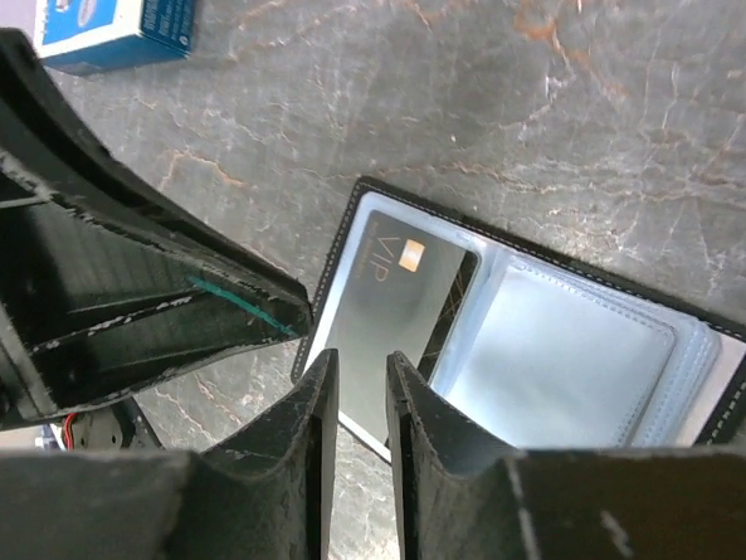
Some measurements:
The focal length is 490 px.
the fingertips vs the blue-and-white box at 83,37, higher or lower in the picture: lower
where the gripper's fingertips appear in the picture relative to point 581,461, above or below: above
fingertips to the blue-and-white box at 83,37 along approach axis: 28 centimetres
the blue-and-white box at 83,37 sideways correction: left: 19 centimetres
